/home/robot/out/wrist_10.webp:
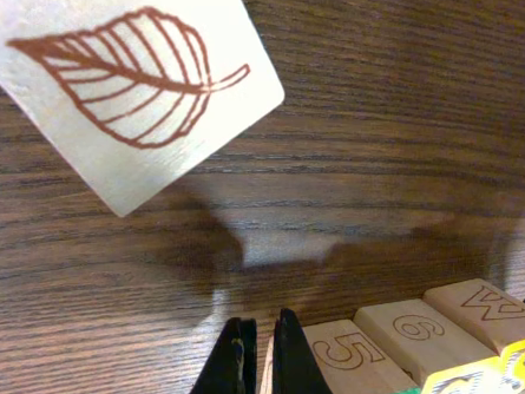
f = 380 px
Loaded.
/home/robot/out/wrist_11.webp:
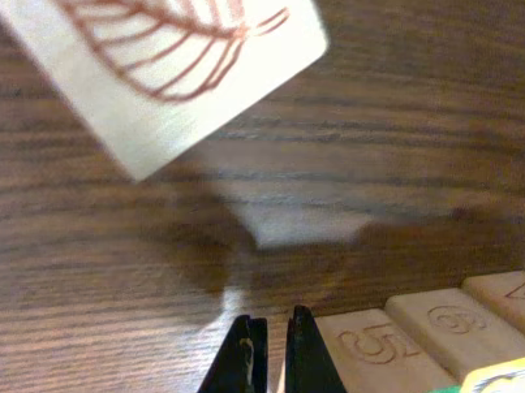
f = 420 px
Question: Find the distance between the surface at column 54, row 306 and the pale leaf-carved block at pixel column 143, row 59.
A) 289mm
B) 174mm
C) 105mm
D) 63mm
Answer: D

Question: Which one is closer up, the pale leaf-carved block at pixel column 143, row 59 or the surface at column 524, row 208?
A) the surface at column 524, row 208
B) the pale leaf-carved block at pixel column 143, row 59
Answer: B

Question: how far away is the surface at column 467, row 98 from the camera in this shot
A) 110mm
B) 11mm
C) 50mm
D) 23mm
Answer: A

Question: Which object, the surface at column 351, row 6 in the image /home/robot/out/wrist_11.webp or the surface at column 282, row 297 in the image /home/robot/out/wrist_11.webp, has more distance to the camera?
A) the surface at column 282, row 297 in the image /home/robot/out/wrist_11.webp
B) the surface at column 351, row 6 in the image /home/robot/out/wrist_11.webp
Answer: A

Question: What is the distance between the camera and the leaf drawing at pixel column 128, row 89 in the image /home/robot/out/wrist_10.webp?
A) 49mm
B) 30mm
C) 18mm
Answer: A

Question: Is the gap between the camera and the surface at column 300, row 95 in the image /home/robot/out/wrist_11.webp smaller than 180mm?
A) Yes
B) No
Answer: A

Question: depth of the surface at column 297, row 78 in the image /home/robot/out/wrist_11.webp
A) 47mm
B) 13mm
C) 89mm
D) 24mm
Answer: C

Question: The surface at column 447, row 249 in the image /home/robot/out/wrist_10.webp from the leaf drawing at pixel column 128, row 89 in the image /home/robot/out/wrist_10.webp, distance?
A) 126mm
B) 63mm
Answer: A

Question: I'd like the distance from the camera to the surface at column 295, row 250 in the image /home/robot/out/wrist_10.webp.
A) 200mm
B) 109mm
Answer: B

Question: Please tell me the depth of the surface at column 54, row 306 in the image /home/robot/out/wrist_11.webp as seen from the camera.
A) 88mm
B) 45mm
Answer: A

